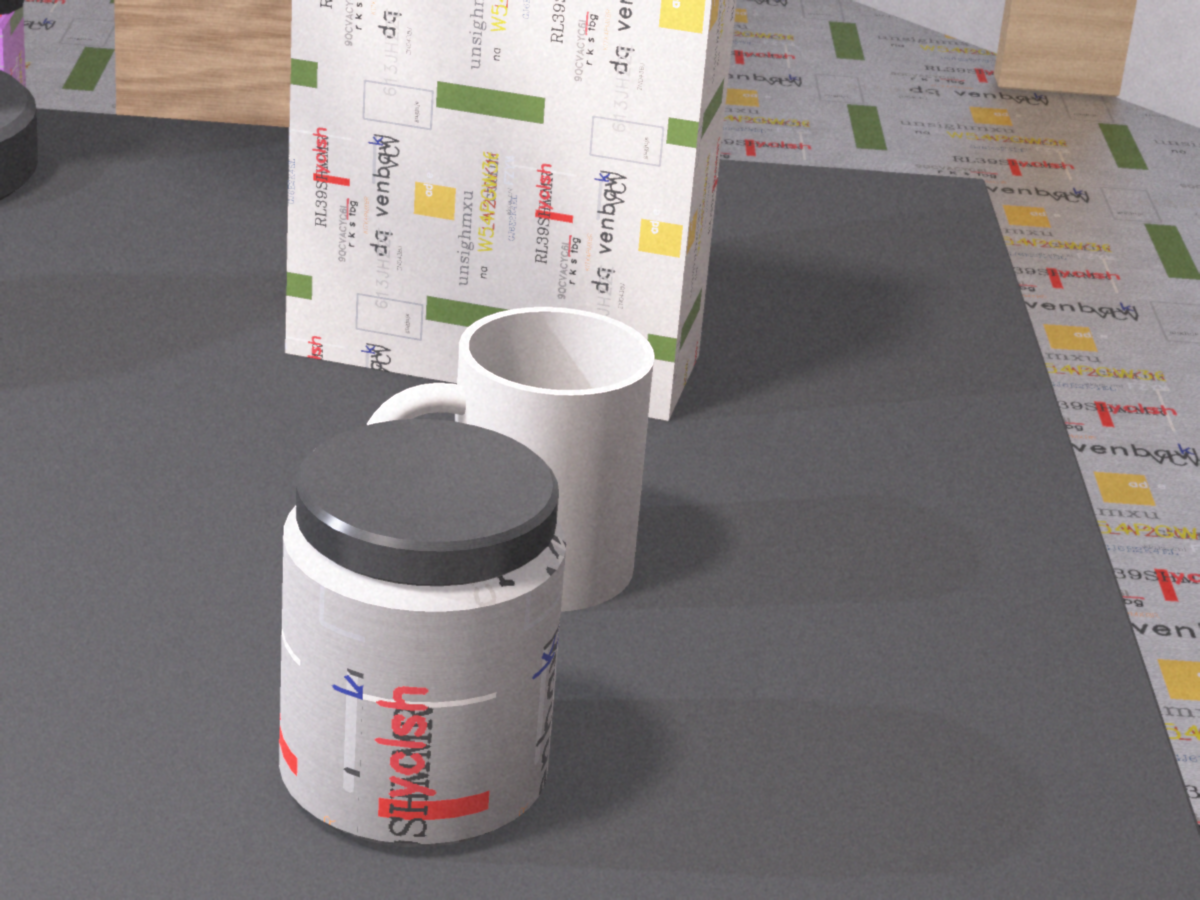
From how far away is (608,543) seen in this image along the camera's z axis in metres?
0.89

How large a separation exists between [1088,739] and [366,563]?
271mm

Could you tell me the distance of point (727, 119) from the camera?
336.1 cm

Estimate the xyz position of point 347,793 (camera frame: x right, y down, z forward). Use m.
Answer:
(-0.076, 0.103, 0.753)

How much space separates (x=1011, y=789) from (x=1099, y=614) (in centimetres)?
12.2

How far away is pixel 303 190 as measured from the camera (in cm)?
101.1

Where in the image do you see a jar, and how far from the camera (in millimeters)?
(420, 631), 720 millimeters

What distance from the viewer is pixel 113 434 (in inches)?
38.47

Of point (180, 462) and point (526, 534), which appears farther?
point (180, 462)

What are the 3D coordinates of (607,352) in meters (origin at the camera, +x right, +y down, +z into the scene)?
(0.003, -0.035, 0.904)

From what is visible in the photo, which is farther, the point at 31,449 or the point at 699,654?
the point at 31,449

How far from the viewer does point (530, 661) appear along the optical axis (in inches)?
29.35

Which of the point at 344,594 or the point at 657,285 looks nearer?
the point at 344,594

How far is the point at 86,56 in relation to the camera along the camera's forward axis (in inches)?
133.22

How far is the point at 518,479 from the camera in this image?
74.8 cm

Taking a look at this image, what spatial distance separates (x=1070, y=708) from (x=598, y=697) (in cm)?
16.2

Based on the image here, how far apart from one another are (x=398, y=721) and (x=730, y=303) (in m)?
0.43

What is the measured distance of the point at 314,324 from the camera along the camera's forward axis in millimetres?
1038
